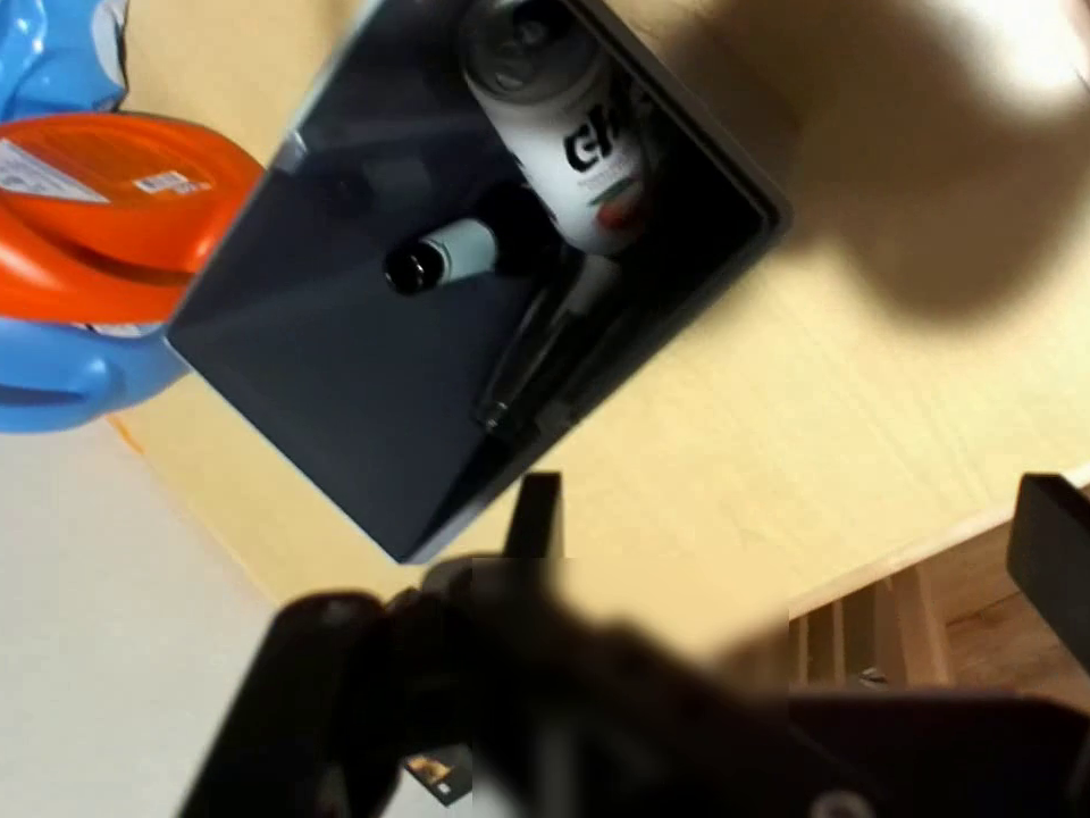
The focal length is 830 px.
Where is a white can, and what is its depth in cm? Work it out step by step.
Position in the image: (577, 158)
Endpoints: (509, 150), (620, 82)
Apparent span = sqrt((620 - 509)^2 + (150 - 82)^2) = 130 px
Actual span ≈ 5.2 cm
Distance = focal length * actual span / apparent span = 830 * 5.2 / 130 = 33.2 cm
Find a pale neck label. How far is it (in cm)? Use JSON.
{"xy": [464, 251], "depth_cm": 46.6}
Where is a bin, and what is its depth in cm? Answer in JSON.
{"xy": [317, 386], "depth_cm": 38.5}
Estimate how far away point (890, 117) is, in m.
0.56
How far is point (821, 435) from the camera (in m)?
0.66
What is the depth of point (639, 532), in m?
0.74
